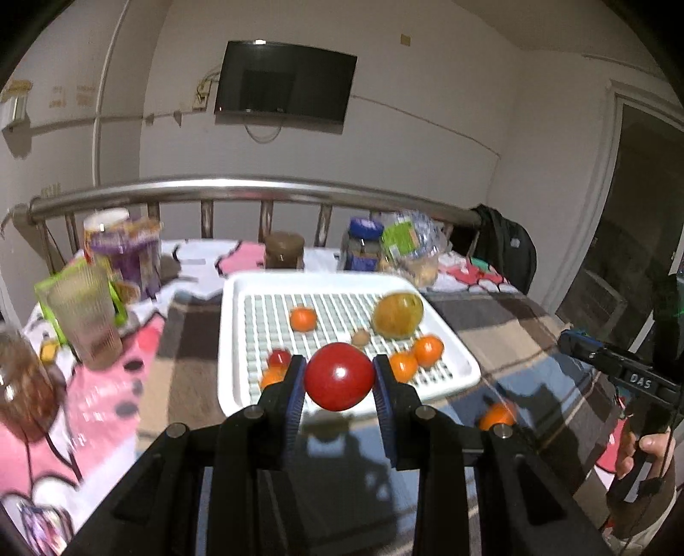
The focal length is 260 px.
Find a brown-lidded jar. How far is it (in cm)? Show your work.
Location: (283, 246)
Endpoints: (265, 250), (303, 250)
Size in pixels = 303 - 265 = 38 px
Actual size ≈ 6.8 cm
Distance = focal length * actual size / size in pixels = 260 * 6.8 / 38 = 46.5 cm
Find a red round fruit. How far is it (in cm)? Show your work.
Location: (338, 375)
Endpoints: (313, 401), (362, 352)
Size in pixels = sqrt((362 - 313)^2 + (401 - 352)^2) = 69 px
Actual size ≈ 2.9 cm
Distance = focal length * actual size / size in pixels = 260 * 2.9 / 69 = 10.9 cm
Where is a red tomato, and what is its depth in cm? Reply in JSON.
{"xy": [278, 358], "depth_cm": 26.8}
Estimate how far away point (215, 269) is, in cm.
45.7
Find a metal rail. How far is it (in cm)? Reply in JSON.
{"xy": [176, 190], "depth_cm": 46.9}
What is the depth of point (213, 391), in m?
0.247
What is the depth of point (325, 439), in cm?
23.4
